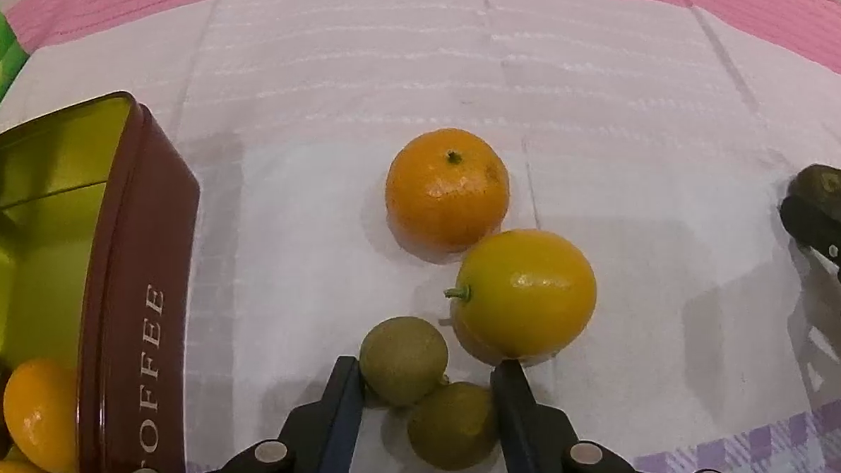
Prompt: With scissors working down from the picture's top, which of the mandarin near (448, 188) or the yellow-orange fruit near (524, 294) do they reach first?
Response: The mandarin.

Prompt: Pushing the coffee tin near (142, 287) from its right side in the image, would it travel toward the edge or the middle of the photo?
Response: The edge.

